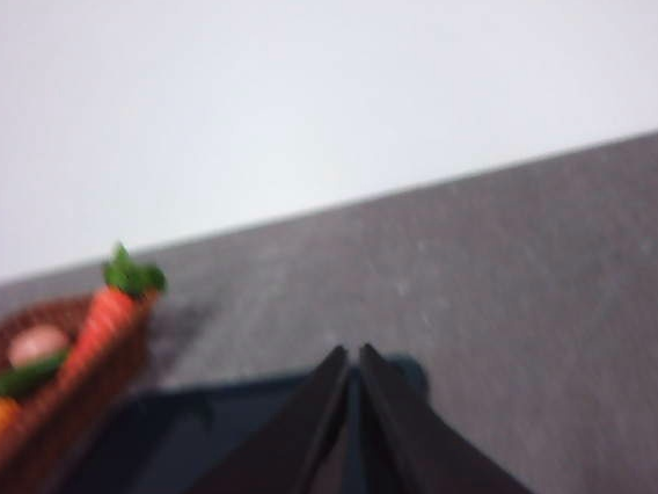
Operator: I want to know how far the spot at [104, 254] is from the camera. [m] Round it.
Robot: roughly 0.92 m
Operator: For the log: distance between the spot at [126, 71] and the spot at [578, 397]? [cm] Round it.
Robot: roughly 71 cm
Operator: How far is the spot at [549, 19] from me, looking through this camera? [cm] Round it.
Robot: roughly 63 cm
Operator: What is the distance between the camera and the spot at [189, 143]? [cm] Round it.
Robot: roughly 80 cm
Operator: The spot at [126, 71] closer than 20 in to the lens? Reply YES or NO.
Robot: NO
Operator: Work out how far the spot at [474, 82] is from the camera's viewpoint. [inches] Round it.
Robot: roughly 27 in
